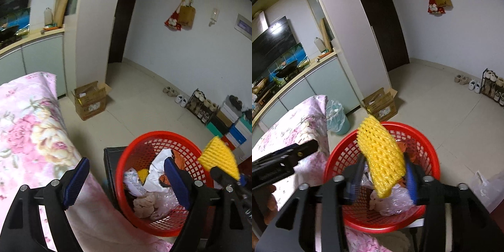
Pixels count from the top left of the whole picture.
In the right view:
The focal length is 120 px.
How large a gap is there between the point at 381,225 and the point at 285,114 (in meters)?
0.625

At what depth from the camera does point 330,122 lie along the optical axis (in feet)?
3.597

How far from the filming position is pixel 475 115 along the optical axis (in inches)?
34.41

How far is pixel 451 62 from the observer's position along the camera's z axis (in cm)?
137.5

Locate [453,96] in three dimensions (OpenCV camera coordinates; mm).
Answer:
(861, -347, 1133)

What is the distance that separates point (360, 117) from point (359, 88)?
401mm

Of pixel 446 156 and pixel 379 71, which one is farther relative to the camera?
pixel 379 71

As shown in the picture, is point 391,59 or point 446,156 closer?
point 446,156

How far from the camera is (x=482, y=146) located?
0.678 metres

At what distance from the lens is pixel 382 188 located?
92 mm

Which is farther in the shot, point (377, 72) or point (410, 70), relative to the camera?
point (410, 70)

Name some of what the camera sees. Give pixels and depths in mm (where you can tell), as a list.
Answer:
- yellow foam net (380, 160)
- shoe rack (495, 87)
- red basket (431, 155): 167 mm
- clear plastic bag (501, 184)
- open cardboard box (380, 106): 1078 mm

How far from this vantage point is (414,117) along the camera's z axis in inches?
44.01

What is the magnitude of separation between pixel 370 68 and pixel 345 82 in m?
0.364

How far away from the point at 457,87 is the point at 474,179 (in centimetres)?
112.3

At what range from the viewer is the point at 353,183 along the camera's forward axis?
76mm

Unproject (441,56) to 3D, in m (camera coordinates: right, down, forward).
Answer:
(0.988, -1.106, 1.451)

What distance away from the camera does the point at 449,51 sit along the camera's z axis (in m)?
1.266
